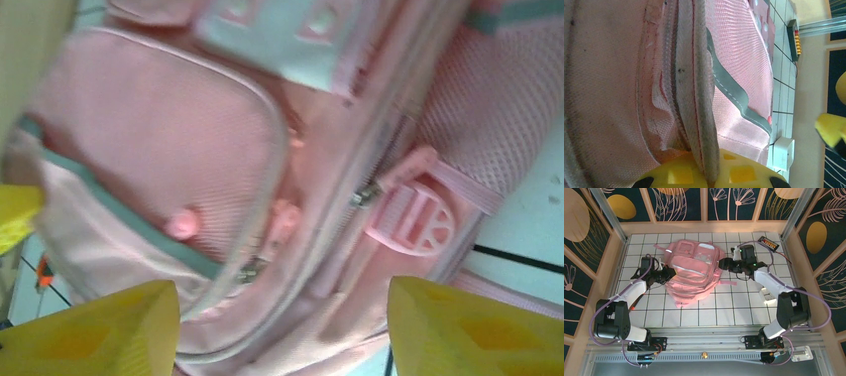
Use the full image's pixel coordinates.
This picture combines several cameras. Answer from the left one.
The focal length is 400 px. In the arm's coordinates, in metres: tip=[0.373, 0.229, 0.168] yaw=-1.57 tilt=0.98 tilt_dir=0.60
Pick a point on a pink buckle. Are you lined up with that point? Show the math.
Pink buckle: at (409, 214)
Going straight down, the gripper lands at: (471, 280)
Offset right in the image ≈ -0.010 m
Offset up in the image ≈ 0.031 m
Image right, in the arm's axes = (cos(yaw), sin(yaw)) = (cos(-1.57), sin(-1.57)) = (0.001, -1.000)
Image up, in the arm's axes = (-sin(yaw), cos(yaw)) = (1.000, 0.001)
Move = offset right × image right + offset up × image up = -0.010 × (0.001, -1.000) + 0.031 × (1.000, 0.001) = (0.031, 0.010) m
New position = tip + move = (0.373, 0.229) + (0.031, 0.010) = (0.404, 0.239) m
Distance to move = √(0.031² + 0.010²) = 0.033 m
Lined up (within 0.02 m)? 0.033 ≥ 0.02, so no
